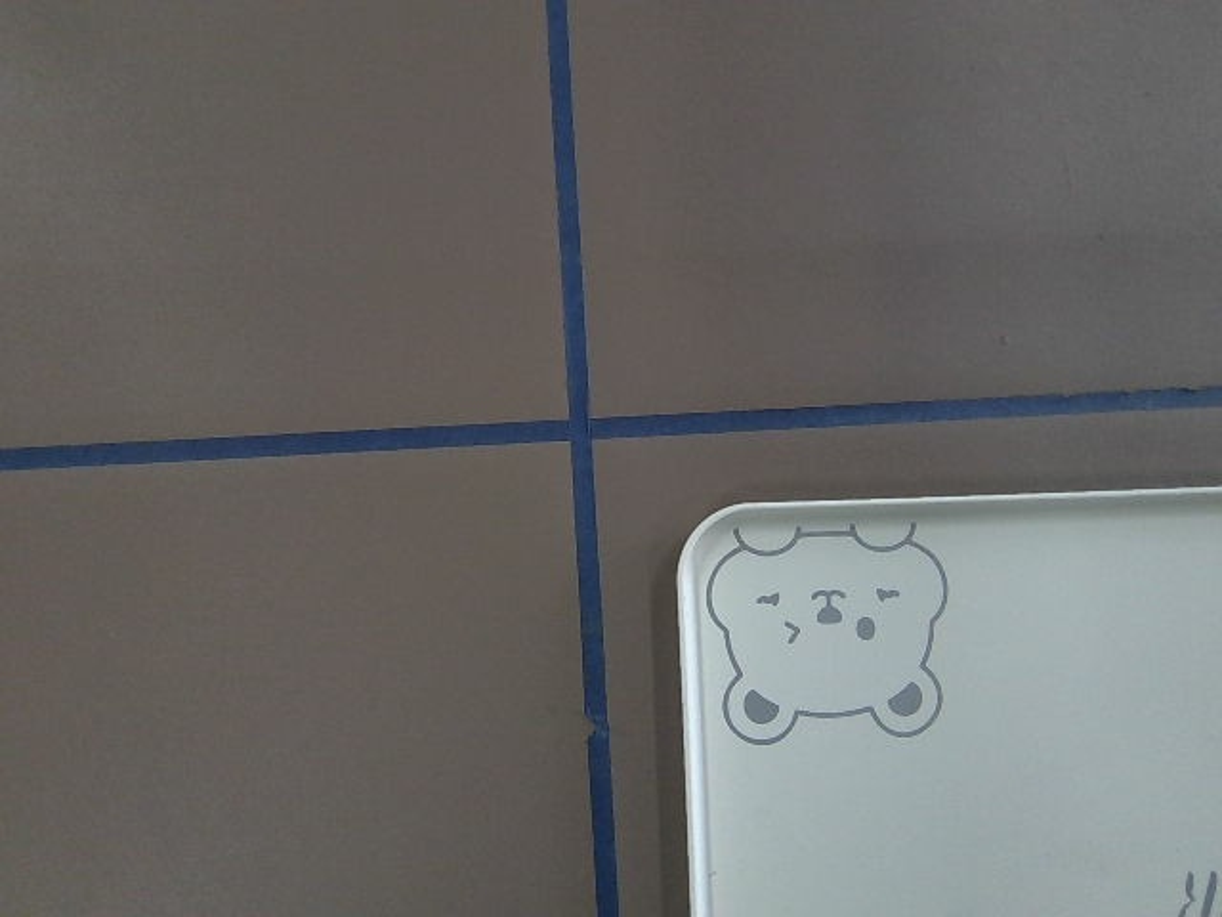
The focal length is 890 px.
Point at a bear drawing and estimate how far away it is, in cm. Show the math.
Position in the image: (825, 616)
Opposite edges: (723, 638), (931, 631)
Size in pixels = √((931 − 723)² + (638 − 631)²) = 208 px
Physical size ≈ 9.8 cm
Depth = focal length × physical size / size in pixels = 890 × 9.8 / 208 = 41.9 cm
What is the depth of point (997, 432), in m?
0.424
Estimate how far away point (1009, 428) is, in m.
0.425
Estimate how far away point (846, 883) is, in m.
0.403
